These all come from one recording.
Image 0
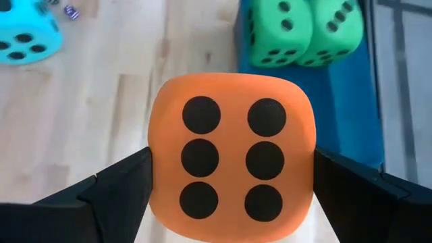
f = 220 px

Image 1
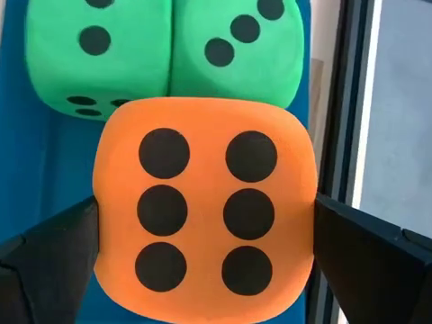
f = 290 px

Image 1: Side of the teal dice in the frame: left.
